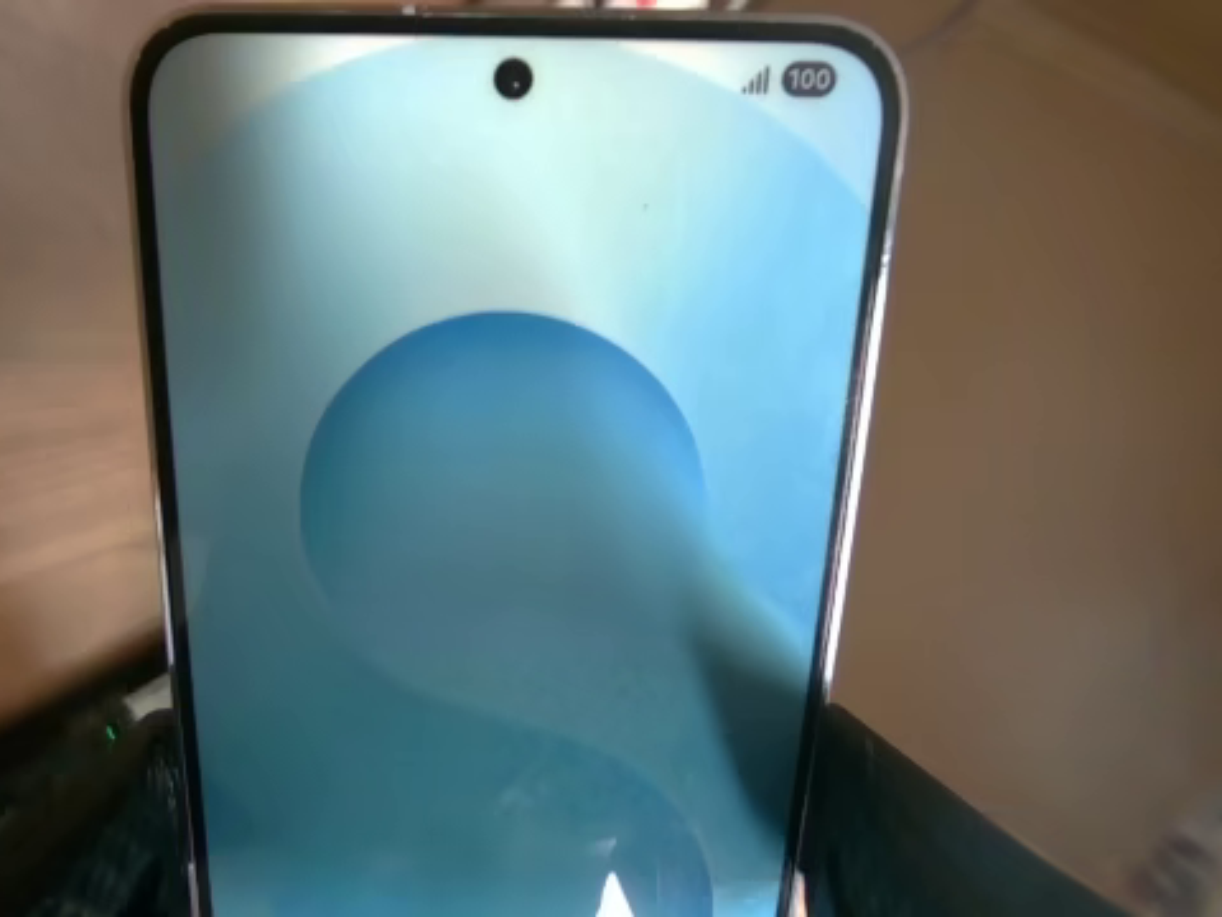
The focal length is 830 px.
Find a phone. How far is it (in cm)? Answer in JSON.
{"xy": [512, 227], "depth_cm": 7.5}
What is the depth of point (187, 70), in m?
0.071
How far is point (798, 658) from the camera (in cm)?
8.4
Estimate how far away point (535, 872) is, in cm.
8.9
